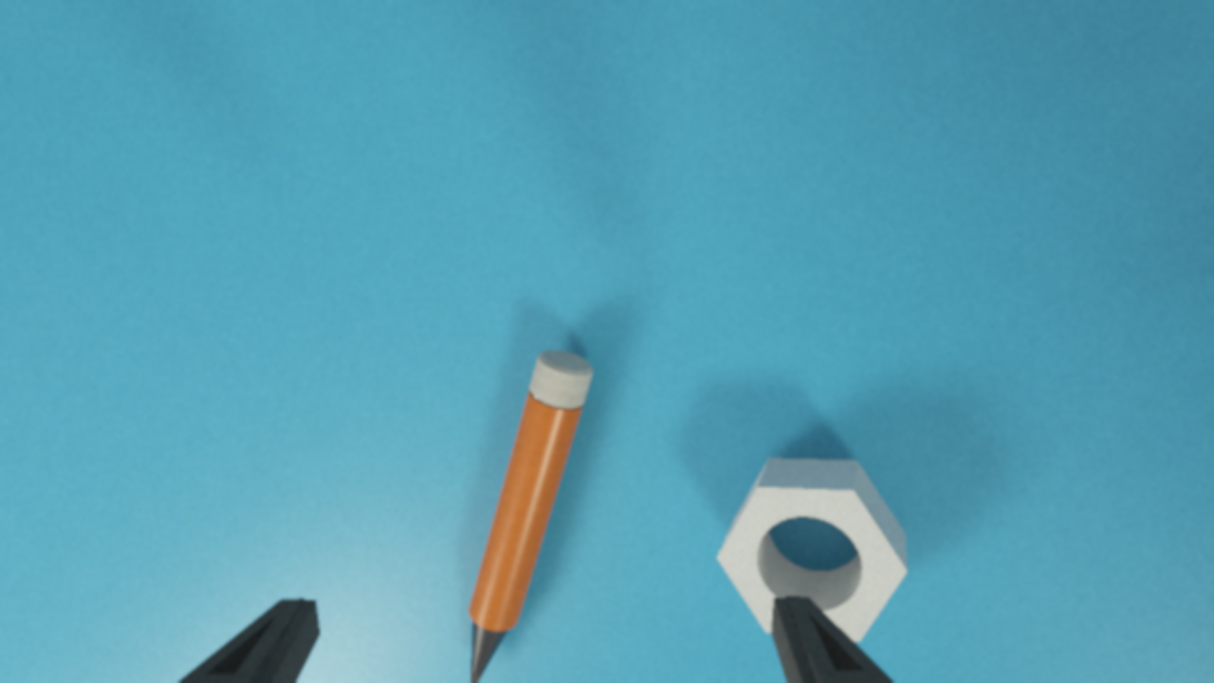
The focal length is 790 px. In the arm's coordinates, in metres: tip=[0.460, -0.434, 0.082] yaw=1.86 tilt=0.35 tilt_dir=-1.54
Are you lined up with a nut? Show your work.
Nut: pixel (833, 501)
Where the gripper would land: (654, 471)
Error right in the image ≈ 0.049 m
Error up in the image ≈ 0.006 m, ignoring height (the point only appears below the landing spot because of the viewpoint)
Image right, in the arm's axes = (cos(yaw), sin(yaw)) = (cos(1.86), sin(1.86)) = (-0.285, 0.958)
Image up, in the arm's axes = (-sin(yaw), cos(yaw)) = (-0.958, -0.285)
Move = error right × image right + error up × image up = 0.049 × (-0.285, 0.958) + 0.006 × (-0.958, -0.285) = (-0.020, 0.045) m
New position = tip + move = (0.460, -0.434) + (-0.020, 0.045) = (0.440, -0.389) m
Distance to move = √((-0.020)² + 0.045²) = 0.049 m
Lined up (within 0.02 m)? 0.049 ≥ 0.02, so no
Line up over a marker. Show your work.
Marker: pixel (526, 499)
Where the gripper would land: (654, 471)
Error right in the image ≈ -0.032 m
Error up in the image ≈ -0.007 m
Image right, in the arm's axes = (cos(yaw), sin(yaw)) = (cos(1.86), sin(1.86)) = (-0.285, 0.958)
Image up, in the arm's axes = (-sin(yaw), cos(yaw)) = (-0.958, -0.285)
Move = error right × image right + error up × image up = -0.032 × (-0.285, 0.958) + (-0.007) × (-0.958, -0.285) = (0.016, -0.029) m
New position = tip + move = (0.460, -0.434) + (0.016, -0.029) = (0.476, -0.463) m
Distance to move = √(0.016² + (-0.029)²) = 0.033 m
Already lined up (within 0.02 m)? 0.033 ≥ 0.02, so no
